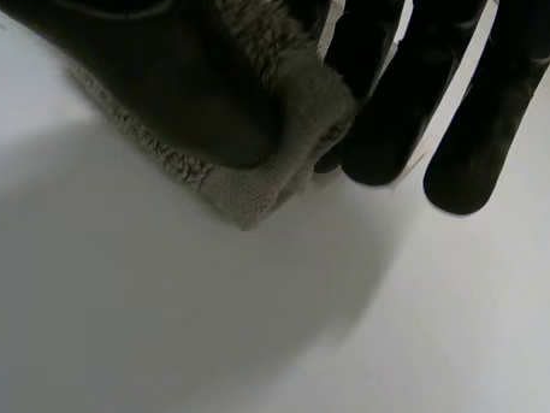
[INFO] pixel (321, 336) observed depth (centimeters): 13.6
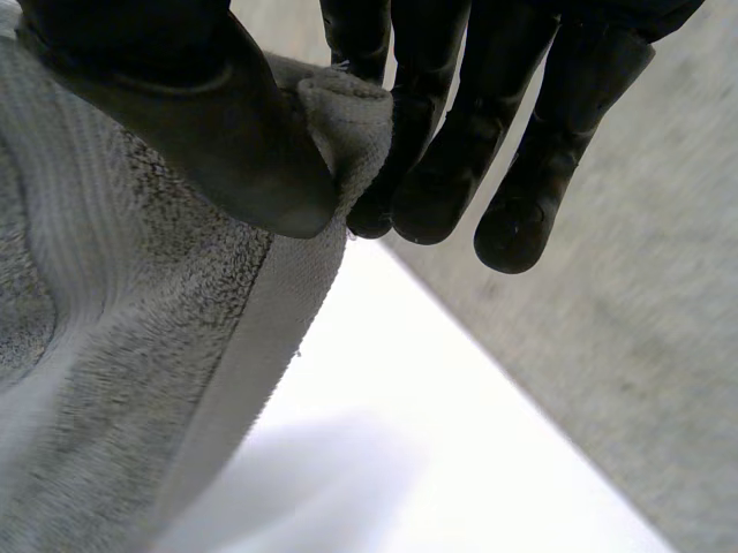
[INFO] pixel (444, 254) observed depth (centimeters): 66.9
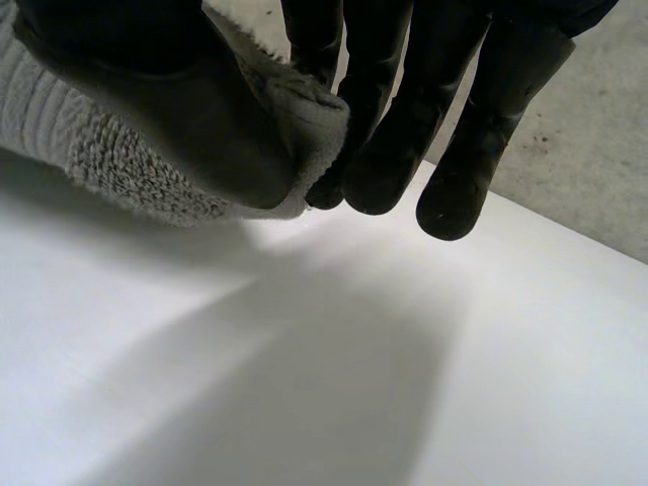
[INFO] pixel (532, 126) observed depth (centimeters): 45.1
